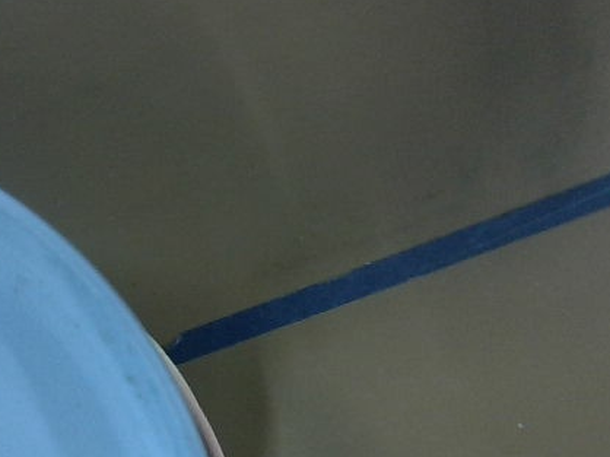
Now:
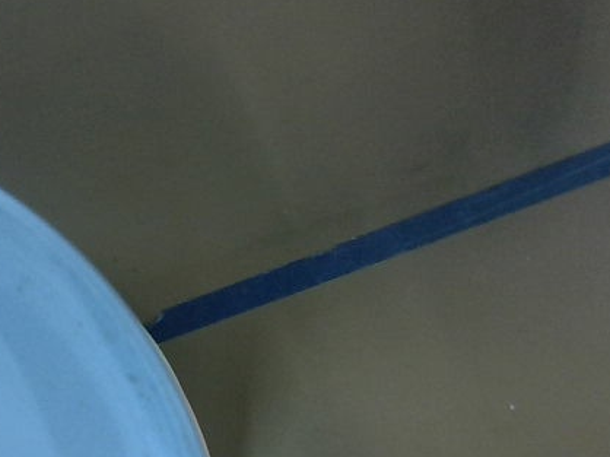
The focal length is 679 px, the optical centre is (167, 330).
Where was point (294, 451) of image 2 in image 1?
out of view
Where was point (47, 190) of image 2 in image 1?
[67, 216]
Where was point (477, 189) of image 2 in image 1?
[489, 215]
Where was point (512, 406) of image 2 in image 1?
[520, 425]
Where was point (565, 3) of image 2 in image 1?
[577, 35]
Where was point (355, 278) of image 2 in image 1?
[369, 301]
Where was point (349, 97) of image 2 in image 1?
[365, 125]
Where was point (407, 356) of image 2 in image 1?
[419, 377]
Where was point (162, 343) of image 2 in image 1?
[179, 362]
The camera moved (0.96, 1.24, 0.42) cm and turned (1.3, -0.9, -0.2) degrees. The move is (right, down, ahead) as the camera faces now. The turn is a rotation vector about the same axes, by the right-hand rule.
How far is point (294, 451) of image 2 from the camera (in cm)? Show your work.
In image 1: out of view, so can't triangulate
Depth by eye ~ 22.6 cm
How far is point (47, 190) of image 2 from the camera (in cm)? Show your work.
In image 1: (67, 216)
Lens distortion: small
With the camera's turn undone = (67, 216) rotated by (-1.3, 0.9, 0.2) degrees = (79, 232)
Shift in y = 232 - 190 = 42 px
Pixels from centre = 232 - 330 = -98 px
Depth = (focal length * move down - pixels from centre * move ahead) / shift = (679 * 1.24 - (-98) * 0.42) / 42 = (841.96 - (-41.16)) / 42 = 883.12 / 42 = 21.0 cm
